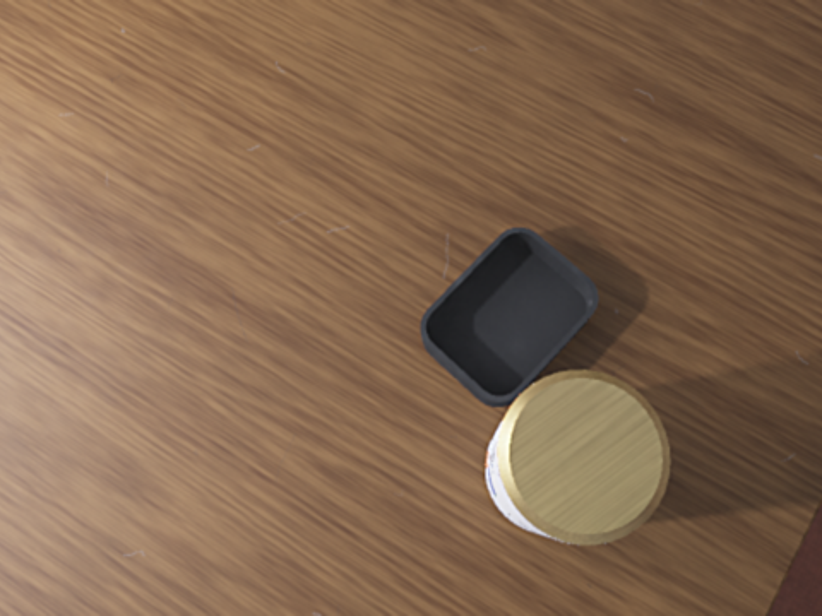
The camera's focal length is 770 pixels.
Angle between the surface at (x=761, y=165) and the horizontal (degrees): 0
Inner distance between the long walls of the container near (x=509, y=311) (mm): 60
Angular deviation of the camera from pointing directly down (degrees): 15
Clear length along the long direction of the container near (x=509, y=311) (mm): 80
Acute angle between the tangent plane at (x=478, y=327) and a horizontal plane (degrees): 0
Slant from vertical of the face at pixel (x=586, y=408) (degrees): 90
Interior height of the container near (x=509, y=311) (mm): 20
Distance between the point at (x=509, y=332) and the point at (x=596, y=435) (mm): 139
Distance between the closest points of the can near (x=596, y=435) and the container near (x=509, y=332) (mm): 7
